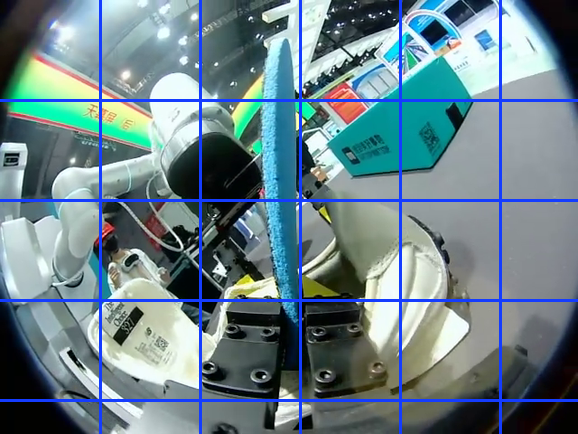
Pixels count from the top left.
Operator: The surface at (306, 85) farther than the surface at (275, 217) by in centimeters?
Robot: Approximately 709.7 centimetres.
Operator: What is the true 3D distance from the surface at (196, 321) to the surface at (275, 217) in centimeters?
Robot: Approximately 160.8 centimetres.
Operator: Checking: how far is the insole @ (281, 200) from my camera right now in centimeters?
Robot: Approximately 7.2 centimetres.
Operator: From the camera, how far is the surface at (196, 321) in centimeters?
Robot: Approximately 117.8 centimetres.
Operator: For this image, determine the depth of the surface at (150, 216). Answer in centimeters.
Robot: Approximately 508.0 centimetres.
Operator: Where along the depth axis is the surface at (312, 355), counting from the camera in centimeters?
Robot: Approximately 5.4 centimetres.
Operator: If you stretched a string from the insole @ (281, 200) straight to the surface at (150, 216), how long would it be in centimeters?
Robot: Approximately 689.7 centimetres.
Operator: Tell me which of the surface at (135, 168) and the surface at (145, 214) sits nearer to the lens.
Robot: The surface at (135, 168).
